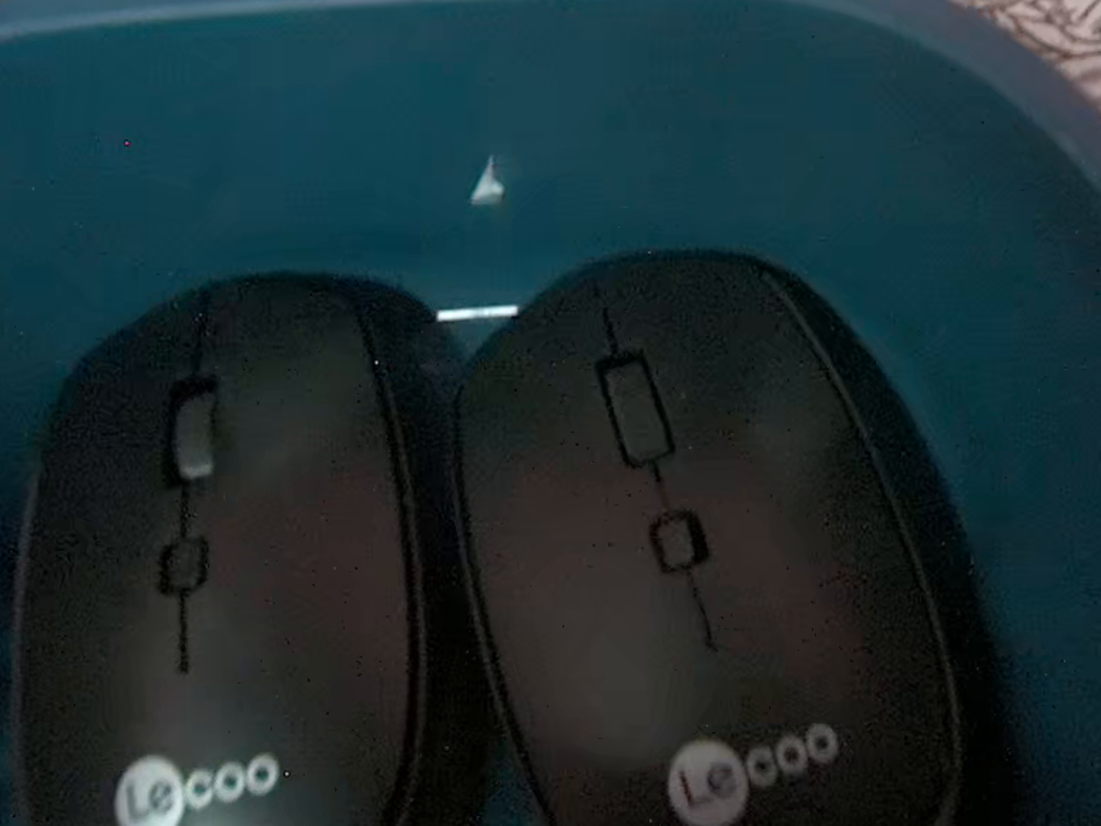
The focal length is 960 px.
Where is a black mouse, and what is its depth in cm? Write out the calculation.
Pixel: (254, 727)
Edges: (16, 684), (472, 637)
Size in the image = sqrt((472 - 16)^2 + (684 - 637)^2) = 458 px
Real size: about 6.0 cm
Depth = focal length * real size / size in the image = 960 * 6.0 / 458 = 12.6 cm
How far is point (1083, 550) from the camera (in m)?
0.106
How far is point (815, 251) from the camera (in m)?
0.137
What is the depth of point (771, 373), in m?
0.137
